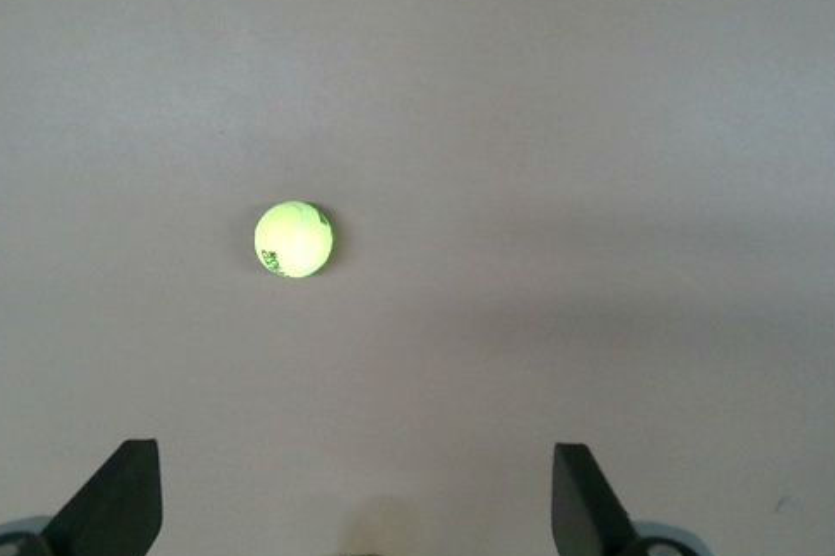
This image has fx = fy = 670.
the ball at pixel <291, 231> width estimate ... 0.066 m
